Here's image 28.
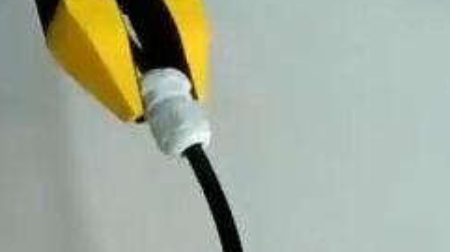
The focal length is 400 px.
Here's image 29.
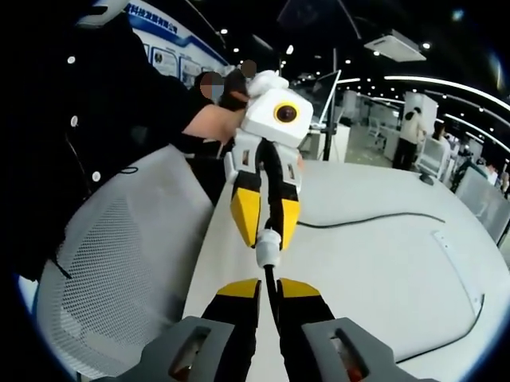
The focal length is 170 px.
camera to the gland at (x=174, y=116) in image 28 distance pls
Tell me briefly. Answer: The camera is 5.2 inches from the gland at (x=174, y=116) in image 28.
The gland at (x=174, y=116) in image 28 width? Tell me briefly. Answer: Looks like 0.8 inches.
